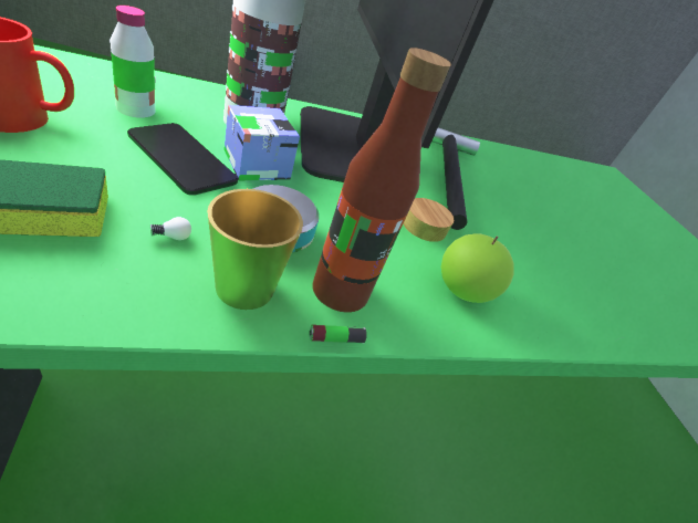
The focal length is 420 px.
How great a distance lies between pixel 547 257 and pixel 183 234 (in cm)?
47.9

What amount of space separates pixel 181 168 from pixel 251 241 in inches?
6.73

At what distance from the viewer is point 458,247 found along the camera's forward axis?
1.456 ft

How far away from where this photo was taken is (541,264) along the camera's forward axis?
0.57 m

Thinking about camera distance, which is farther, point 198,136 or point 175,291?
point 198,136

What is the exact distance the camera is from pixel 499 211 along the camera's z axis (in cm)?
65.4

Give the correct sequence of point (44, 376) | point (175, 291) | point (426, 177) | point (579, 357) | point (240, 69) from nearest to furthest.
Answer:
point (175, 291), point (579, 357), point (240, 69), point (426, 177), point (44, 376)

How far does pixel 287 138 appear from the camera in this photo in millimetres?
509

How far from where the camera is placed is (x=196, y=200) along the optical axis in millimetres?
470

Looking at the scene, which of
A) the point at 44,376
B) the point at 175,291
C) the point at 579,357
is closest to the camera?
the point at 175,291

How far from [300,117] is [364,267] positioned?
420 mm

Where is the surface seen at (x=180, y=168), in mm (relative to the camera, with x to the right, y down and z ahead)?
(-198, -110, 492)

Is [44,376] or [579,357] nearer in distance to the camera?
[579,357]

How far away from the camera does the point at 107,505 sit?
40.13 inches

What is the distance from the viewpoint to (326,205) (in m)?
0.54

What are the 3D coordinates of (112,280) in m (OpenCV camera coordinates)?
(-0.204, 0.016, 0.360)

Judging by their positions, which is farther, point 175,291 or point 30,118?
point 30,118

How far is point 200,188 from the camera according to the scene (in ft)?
1.56

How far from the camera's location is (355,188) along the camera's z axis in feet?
1.07

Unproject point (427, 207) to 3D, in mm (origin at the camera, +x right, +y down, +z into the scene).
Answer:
(104, -72, 554)

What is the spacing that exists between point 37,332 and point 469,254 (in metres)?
0.38

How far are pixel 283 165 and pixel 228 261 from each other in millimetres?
238

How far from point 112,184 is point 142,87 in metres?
0.17
